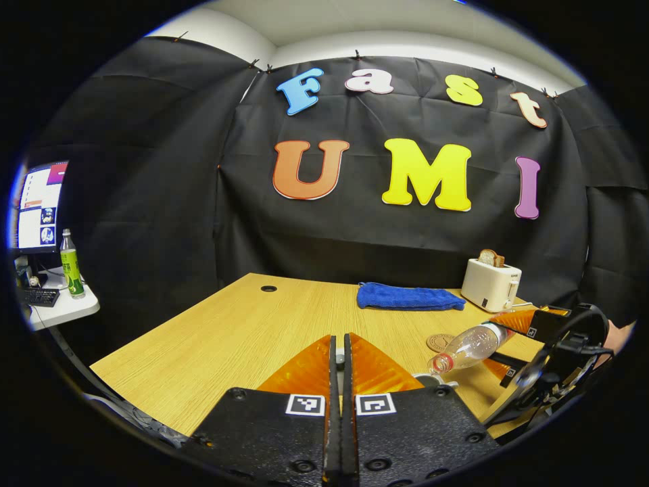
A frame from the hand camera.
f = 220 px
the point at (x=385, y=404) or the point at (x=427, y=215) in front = the point at (x=385, y=404)
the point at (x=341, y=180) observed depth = 30.2 in
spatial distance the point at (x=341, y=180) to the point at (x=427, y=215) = 13.6 in
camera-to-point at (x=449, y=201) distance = 26.3 in
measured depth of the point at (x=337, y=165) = 30.5 in
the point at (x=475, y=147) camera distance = 24.7 in
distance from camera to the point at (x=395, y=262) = 28.4 in
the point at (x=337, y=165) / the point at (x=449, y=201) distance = 17.6 in
